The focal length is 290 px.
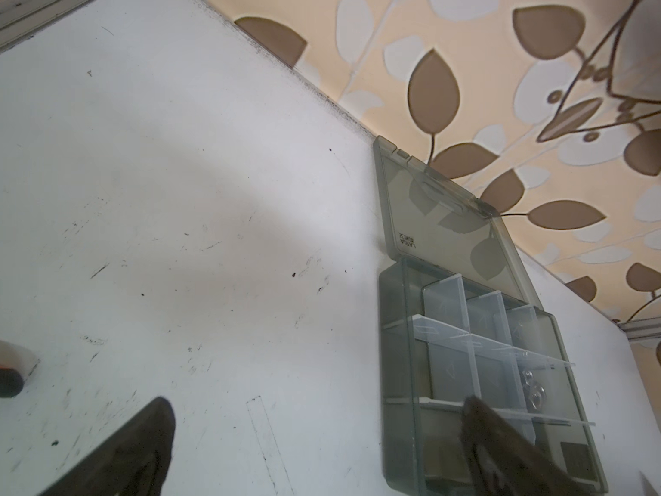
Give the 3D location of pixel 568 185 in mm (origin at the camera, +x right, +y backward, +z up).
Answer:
(393, -497, 97)

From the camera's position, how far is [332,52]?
410mm

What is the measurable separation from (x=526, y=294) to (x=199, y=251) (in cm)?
47.8

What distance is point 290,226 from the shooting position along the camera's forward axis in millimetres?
301

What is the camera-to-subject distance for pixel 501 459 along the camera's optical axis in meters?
0.08

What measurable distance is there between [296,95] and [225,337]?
312 mm

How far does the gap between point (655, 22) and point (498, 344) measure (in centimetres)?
36.4

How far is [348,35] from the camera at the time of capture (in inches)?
15.50

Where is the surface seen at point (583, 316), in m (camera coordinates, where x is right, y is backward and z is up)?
(0.526, -0.626, -0.133)

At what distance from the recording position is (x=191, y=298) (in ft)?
0.74

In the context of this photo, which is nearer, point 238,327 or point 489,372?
point 238,327

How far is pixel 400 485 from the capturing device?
0.778 ft

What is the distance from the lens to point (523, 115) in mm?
427

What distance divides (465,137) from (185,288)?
0.45m

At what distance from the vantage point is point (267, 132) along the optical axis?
336 mm

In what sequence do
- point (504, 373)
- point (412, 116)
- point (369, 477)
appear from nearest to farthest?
1. point (369, 477)
2. point (504, 373)
3. point (412, 116)

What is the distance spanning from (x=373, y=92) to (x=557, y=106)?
25.0 centimetres

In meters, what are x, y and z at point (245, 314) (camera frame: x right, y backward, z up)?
(-0.073, -0.242, -0.053)

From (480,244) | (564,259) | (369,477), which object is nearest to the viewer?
(369,477)

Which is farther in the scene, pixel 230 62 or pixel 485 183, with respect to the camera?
pixel 485 183

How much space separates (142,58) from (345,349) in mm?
340

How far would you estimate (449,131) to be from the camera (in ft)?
1.52

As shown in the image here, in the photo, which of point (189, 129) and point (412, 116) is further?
point (412, 116)
